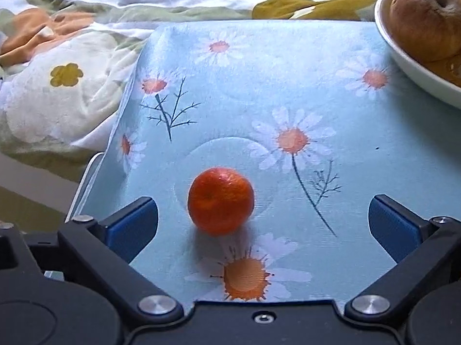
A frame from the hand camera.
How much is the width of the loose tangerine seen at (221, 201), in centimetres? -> Approximately 3.8 cm.
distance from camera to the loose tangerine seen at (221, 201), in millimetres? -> The loose tangerine seen at (221, 201) sits about 195 mm away.
